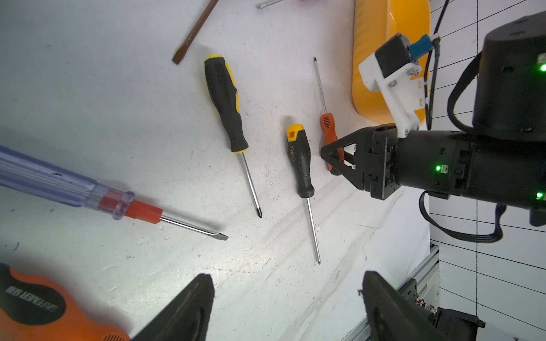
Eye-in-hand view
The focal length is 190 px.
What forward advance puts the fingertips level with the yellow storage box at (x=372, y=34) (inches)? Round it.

Around 11 inches to go.

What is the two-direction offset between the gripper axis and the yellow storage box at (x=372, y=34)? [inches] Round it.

It's 5 inches to the right and 5 inches up.

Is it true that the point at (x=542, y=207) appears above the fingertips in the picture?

Yes.

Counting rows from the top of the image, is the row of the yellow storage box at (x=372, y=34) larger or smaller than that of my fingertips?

The row number is smaller for the yellow storage box at (x=372, y=34).

